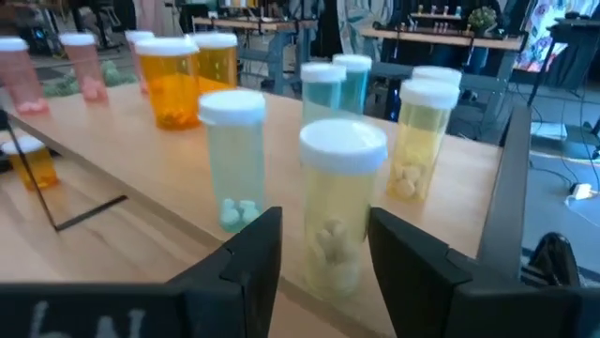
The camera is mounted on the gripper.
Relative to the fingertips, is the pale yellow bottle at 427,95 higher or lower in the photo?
Higher.
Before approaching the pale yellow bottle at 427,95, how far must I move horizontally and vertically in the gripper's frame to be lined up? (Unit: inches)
2.0 inches to the right and 1.5 inches up.
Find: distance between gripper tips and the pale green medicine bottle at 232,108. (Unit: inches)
2.2 inches.
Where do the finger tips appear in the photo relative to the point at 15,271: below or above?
Above.
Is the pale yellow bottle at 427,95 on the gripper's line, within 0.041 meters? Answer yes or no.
No.
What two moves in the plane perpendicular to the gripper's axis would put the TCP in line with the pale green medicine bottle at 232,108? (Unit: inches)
1.4 inches to the left and 1.4 inches up.
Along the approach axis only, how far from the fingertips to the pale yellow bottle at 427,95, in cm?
5.1 centimeters.
